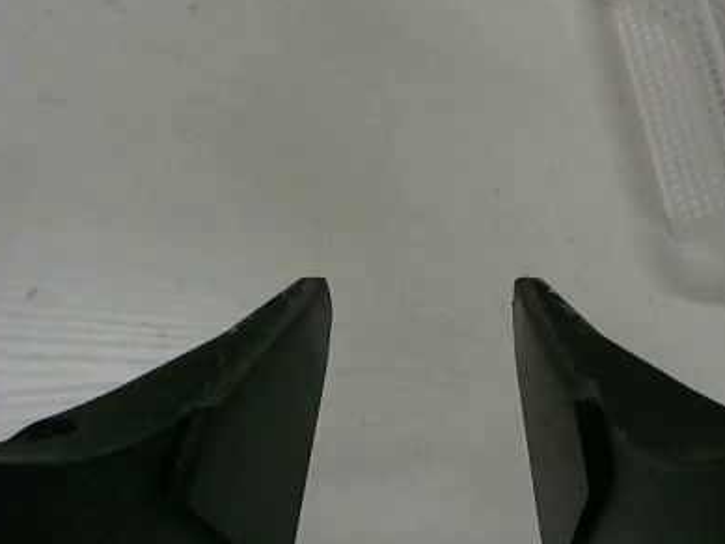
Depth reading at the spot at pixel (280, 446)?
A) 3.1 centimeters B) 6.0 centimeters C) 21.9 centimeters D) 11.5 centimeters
D

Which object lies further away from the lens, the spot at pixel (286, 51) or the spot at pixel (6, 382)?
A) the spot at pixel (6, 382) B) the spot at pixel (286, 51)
B

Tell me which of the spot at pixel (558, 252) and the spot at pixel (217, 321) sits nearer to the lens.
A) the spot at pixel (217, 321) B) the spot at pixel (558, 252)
A

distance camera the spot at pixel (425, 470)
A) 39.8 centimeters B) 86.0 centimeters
A

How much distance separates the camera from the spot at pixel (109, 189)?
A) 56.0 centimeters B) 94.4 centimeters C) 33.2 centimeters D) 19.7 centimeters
C

